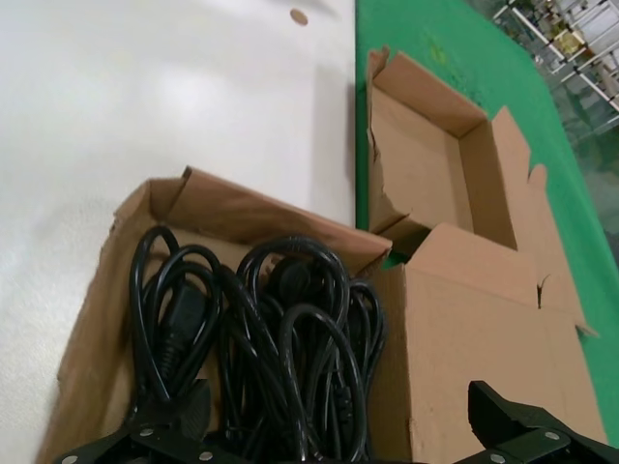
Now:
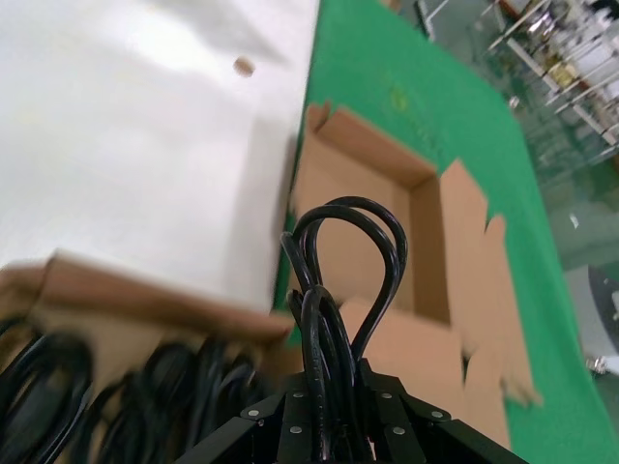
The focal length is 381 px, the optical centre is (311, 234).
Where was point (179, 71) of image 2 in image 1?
[243, 19]
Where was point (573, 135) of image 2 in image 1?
[578, 105]
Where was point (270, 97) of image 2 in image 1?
[325, 46]
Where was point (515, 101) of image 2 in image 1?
[539, 59]
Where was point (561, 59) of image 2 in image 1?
[567, 25]
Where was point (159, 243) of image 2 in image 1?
[252, 176]
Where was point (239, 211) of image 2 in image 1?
[315, 150]
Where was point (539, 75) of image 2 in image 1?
[545, 43]
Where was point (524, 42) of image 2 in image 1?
[528, 10]
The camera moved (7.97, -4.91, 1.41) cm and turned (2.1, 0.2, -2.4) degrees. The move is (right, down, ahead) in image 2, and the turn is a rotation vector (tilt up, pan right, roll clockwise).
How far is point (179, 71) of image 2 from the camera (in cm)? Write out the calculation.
In image 1: (243, 19)
Lens distortion: small
Without the rotation = (243, 19) rotated by (-2.1, -0.2, 2.4) degrees = (252, 34)
Shift in x = 252 - 179 = 73 px
Pixels from centre = 252 - 311 = -59 px
Depth = (focal length * move right - pixels from centre * move ahead) / shift = (381 * 7.97 - (-59) * 1.41) / 73 = (3036.57 - (-83.19)) / 73 = 3119.76 / 73 = 42.7 cm
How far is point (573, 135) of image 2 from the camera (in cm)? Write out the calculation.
In image 1: (578, 105)
Lens distortion: small
Without the rotation = (578, 105) rotated by (-2.1, -0.2, 2.4) degrees = (578, 132)
Shift in x = 578 - 573 = 5 px, too small to triangulate
Estimated depth ~ 426.6 cm
